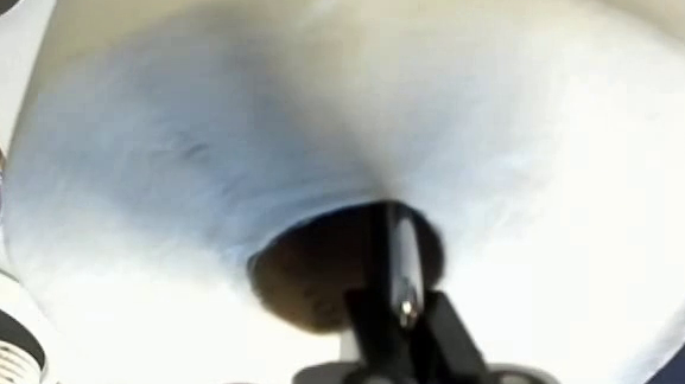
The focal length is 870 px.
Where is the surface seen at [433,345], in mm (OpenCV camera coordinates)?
(15, 26, 148)

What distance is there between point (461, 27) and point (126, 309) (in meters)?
0.091

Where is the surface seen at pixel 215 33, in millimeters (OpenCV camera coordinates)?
(-19, -24, 133)

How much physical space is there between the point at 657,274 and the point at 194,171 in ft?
0.297

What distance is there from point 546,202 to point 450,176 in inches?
0.73

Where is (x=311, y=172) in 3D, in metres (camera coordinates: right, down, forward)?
(-0.006, -0.003, 0.154)

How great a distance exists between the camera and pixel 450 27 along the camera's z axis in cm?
13.4

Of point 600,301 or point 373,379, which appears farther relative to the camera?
point 600,301

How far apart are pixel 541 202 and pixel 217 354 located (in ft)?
0.256

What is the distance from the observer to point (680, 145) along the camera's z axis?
0.152 m

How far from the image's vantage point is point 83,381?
905 mm

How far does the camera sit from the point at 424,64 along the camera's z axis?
13.8 cm

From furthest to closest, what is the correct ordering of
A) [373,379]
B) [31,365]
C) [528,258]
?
[31,365] > [528,258] > [373,379]

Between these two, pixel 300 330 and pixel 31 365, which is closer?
pixel 300 330

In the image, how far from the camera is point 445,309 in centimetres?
15.8

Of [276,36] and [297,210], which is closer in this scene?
[276,36]

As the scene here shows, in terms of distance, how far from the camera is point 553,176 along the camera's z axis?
6.15 inches

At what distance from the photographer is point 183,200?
6.22 inches

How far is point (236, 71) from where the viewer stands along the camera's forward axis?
0.453 ft

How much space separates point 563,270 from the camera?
0.570 ft

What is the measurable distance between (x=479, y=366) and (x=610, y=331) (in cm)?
6.0

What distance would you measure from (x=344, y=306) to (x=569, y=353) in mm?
58

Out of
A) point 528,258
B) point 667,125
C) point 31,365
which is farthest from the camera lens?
point 31,365
